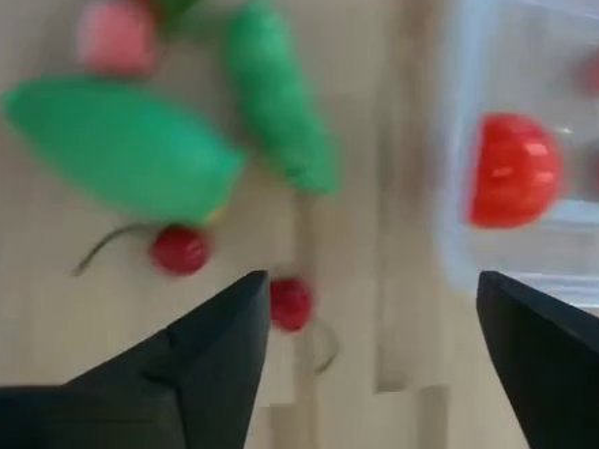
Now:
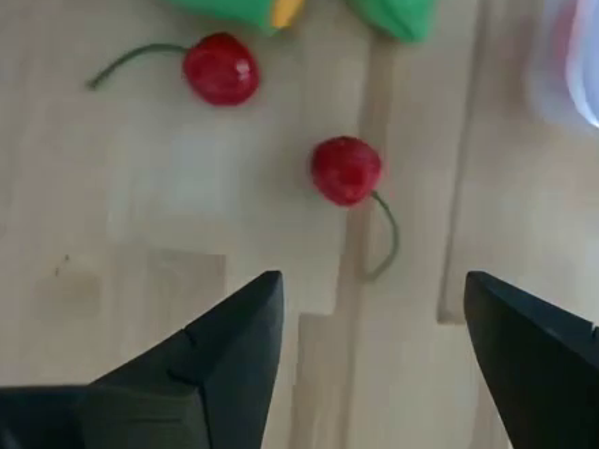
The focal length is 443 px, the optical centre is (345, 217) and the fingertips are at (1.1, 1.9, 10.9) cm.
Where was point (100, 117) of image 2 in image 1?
[85, 295]
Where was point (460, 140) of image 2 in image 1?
[377, 256]
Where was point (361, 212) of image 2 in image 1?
[305, 334]
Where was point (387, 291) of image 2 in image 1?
[334, 377]
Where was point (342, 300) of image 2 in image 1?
[300, 391]
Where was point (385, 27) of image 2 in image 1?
[304, 189]
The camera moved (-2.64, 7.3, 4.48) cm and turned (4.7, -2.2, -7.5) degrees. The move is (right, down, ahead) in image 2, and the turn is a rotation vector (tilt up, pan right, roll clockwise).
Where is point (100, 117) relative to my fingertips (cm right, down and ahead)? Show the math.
Match in image 1: (85, 295)
Lens distortion: small
Without the rotation = (85, 295) rotated by (-4.7, 2.2, 7.5) degrees = (94, 297)
Parallax in y = 297 − 117 = 180 px
Pixels from centre = 297 − 217 = 80 px
Depth = (focal length × move down − pixels from centre × move ahead) / parallax = (443 × 7.3 − 80 × 4.48) / 180 = (3233.9 − 358.4) / 180 = 2875.5 / 180 = 16.0 cm
Right of the camera = (x − centre x) × depth / focal length = (100 − 345) × 16.0 / 443 = -8.8 cm
Down from the camera = (y − centre y) × depth / focal length = (117 − 217) × 16.0 / 443 = -3.6 cm
Offset = (right, down, depth) − fingertips = (-8.8, -3.6, 16.0) − (1.1, 1.9, 10.9) = (-9.9, -5.5, 5.1) cm
Would the fingertips close on that exact spot? no
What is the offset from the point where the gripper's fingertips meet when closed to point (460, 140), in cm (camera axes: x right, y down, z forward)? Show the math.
Match in image 1: (377, 256)
Lens distortion: small
Without the rotation = (377, 256) rotated by (-4.7, 2.2, 7.5) degrees = (387, 298)
Parallax in y = 298 − 140 = 158 px
Pixels from centre = 298 − 217 = 81 px
Depth = (focal length × move down − pixels from centre × move ahead) / parallax = (443 × 7.3 − 81 × 4.48) / 158 = (3233.9 − 362.88) / 158 = 2871.02 / 158 = 18.2 cm
Right of the camera = (x − centre x) × depth / focal length = (460 − 345) × 18.2 / 443 = 4.7 cm
Down from the camera = (y − centre y) × depth / focal length = (140 − 217) × 18.2 / 443 = -3.2 cm
Offset = (right, down, depth) − fingertips = (4.7, -3.2, 18.2) − (1.1, 1.9, 10.9) = (3.6, -5.1, 7.3) cm
Would the fingertips close on that exact spot? no
